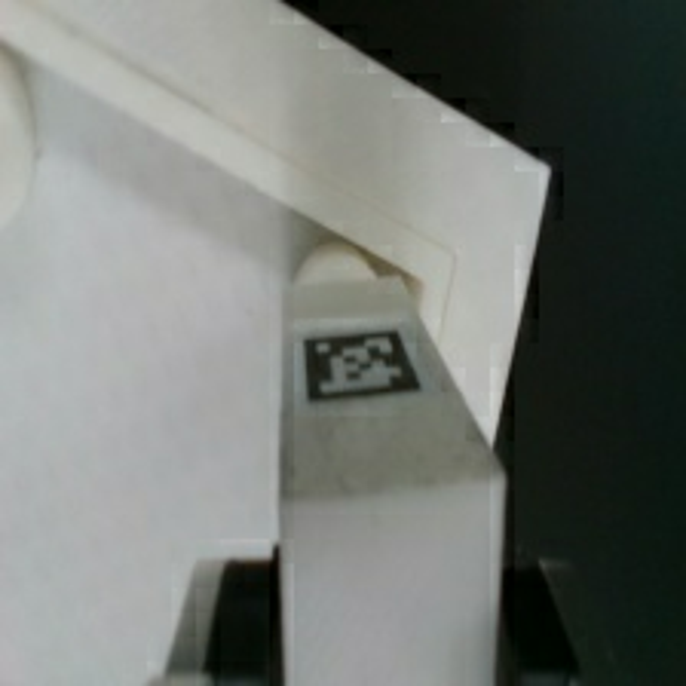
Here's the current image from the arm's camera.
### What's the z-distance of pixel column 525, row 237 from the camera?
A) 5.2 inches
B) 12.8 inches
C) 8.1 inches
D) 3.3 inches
A)

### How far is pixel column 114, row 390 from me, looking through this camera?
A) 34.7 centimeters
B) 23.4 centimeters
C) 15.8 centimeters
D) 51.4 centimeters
C)

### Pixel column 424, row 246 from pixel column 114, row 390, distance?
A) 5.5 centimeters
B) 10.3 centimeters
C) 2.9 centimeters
B)

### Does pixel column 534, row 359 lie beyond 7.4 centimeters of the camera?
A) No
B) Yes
B)

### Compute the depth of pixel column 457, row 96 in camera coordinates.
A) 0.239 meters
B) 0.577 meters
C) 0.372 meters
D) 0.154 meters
D)

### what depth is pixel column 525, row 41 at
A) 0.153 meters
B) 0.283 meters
A)

